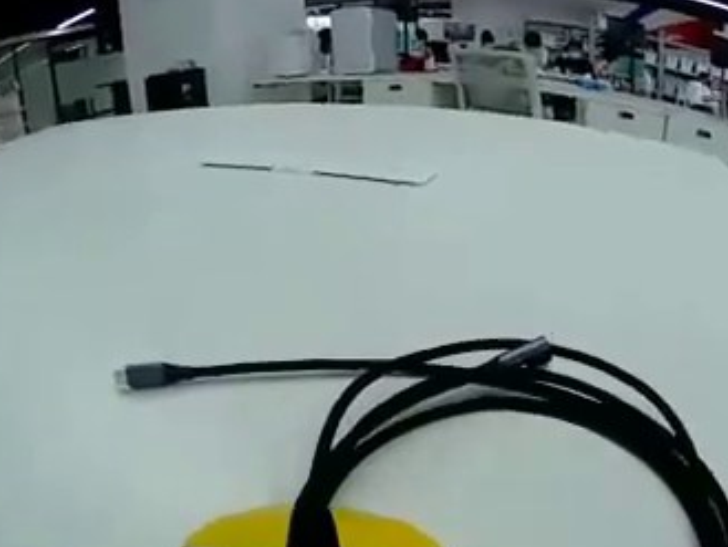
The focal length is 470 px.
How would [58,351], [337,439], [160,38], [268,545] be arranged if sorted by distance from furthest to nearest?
1. [160,38]
2. [58,351]
3. [337,439]
4. [268,545]

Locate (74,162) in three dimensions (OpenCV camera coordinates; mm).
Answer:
(-533, -219, 735)

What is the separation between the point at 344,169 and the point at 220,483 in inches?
16.32

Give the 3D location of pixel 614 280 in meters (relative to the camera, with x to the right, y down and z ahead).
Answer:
(0.166, 0.002, 0.278)

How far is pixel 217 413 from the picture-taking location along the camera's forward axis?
7.01 inches

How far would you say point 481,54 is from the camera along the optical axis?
186.9 centimetres

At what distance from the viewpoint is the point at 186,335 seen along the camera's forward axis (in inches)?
8.99

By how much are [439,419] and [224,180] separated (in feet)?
1.337

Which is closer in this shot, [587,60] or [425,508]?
[425,508]

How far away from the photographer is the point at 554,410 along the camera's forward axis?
0.176 meters

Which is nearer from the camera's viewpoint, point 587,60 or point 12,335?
point 12,335

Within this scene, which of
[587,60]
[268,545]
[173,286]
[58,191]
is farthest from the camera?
[587,60]

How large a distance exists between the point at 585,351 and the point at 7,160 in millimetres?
1347

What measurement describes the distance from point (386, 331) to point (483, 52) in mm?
1986

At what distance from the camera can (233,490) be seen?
0.468 feet

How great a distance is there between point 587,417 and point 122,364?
0.704 ft

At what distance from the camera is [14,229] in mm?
415

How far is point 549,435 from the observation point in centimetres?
16.4

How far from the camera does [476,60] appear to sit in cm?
190.4

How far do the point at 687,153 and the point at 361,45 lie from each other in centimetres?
206.8

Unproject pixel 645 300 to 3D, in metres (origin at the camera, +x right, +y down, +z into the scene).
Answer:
(0.178, 0.013, 0.256)

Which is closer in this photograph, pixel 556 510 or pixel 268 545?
pixel 268 545

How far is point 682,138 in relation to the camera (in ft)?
5.922
